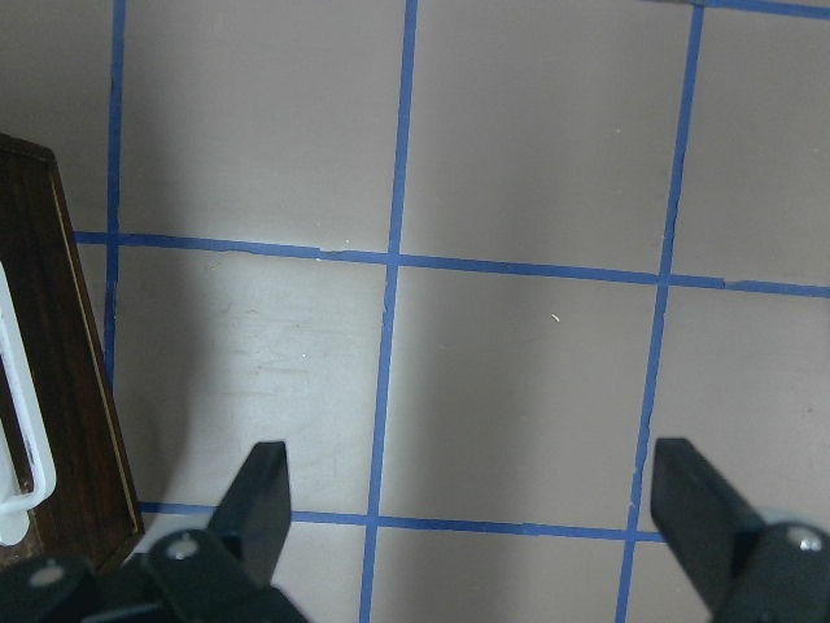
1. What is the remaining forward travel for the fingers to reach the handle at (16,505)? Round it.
around 16 cm
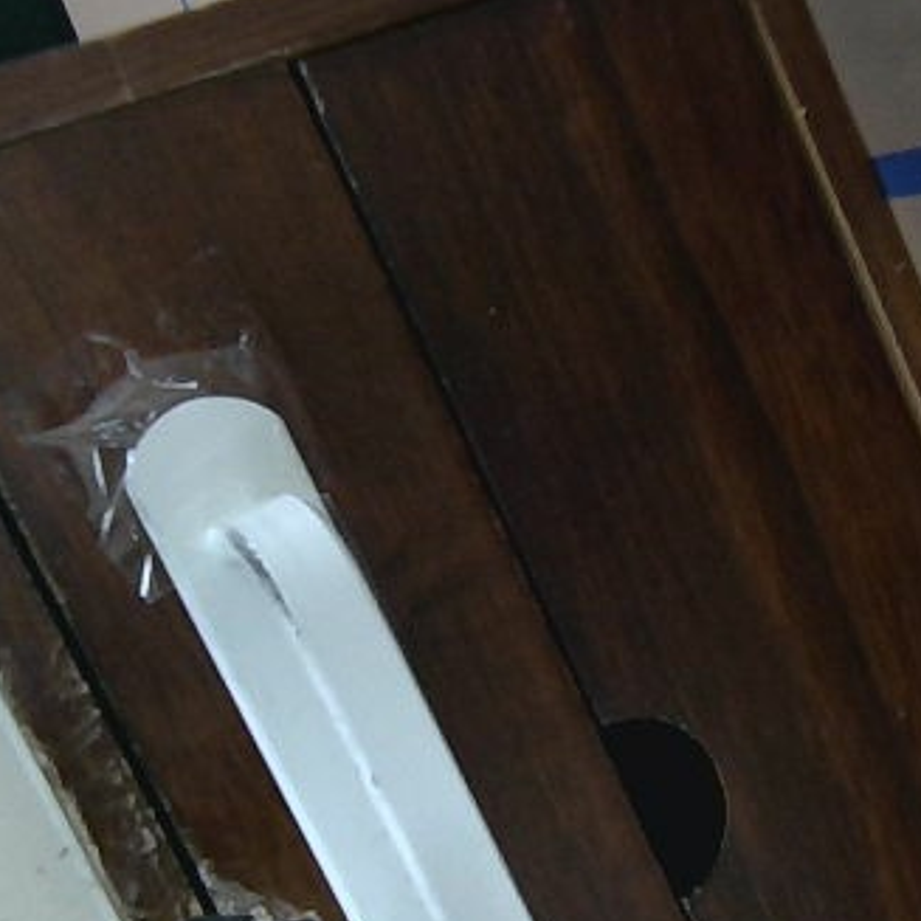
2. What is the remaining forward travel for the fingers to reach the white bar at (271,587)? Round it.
around 6 cm
